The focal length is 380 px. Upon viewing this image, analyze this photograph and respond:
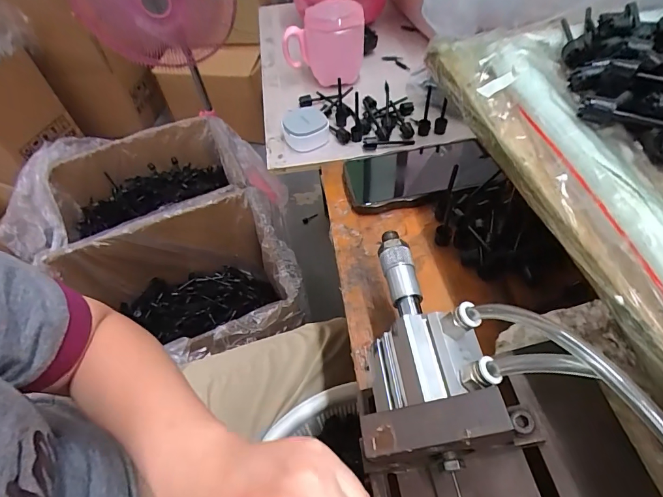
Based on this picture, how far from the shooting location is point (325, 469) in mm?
181

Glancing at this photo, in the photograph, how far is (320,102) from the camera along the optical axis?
51.9cm

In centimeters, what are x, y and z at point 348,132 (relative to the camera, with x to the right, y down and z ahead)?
(2.1, -14.3, 47.3)

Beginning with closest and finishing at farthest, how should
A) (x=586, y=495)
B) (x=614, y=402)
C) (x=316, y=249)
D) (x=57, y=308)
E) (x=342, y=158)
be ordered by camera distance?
(x=586, y=495) < (x=614, y=402) < (x=57, y=308) < (x=342, y=158) < (x=316, y=249)

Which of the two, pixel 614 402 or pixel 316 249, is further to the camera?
pixel 316 249

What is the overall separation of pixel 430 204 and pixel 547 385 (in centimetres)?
20.7

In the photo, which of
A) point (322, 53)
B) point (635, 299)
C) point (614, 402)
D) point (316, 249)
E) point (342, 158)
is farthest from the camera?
point (316, 249)

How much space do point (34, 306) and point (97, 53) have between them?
1.610 m

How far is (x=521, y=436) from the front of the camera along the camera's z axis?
8.15 inches

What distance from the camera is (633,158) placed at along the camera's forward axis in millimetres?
218

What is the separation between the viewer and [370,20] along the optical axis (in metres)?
0.646

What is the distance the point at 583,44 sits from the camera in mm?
270

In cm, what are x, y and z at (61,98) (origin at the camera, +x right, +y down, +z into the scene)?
(-109.5, -60.9, 154.9)

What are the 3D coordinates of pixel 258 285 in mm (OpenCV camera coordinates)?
(-185, 94, 971)

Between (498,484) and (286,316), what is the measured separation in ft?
1.485

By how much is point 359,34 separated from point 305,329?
15.83 inches

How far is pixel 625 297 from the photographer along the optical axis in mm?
171

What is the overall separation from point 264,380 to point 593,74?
17.21 inches

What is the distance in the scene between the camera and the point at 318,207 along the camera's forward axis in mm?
1325

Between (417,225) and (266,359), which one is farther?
(266,359)

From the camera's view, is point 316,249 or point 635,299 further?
point 316,249

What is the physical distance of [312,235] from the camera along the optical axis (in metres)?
1.312
